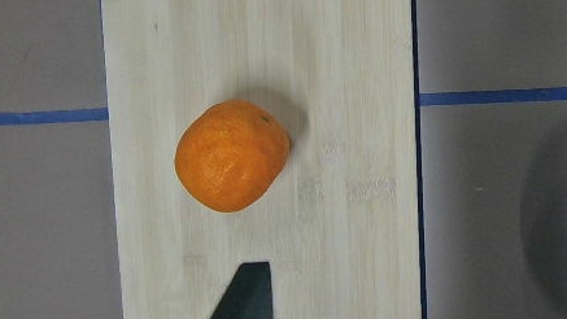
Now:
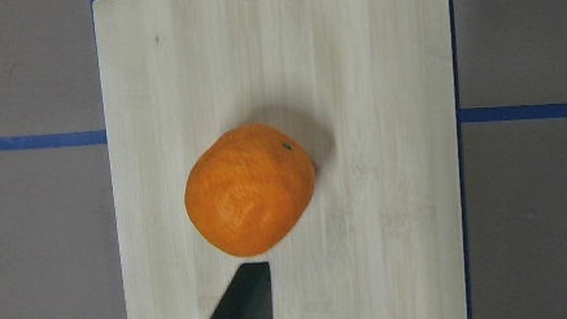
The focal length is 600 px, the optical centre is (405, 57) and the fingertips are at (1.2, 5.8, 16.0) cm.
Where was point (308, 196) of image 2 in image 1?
[282, 161]
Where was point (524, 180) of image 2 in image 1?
[472, 156]
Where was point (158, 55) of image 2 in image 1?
[157, 40]
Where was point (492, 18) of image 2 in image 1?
[448, 14]
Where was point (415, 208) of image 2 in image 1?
[377, 179]
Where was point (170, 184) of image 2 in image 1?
[163, 154]
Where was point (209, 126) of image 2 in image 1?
[199, 103]
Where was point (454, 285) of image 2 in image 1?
[409, 248]
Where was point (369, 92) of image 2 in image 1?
[338, 76]
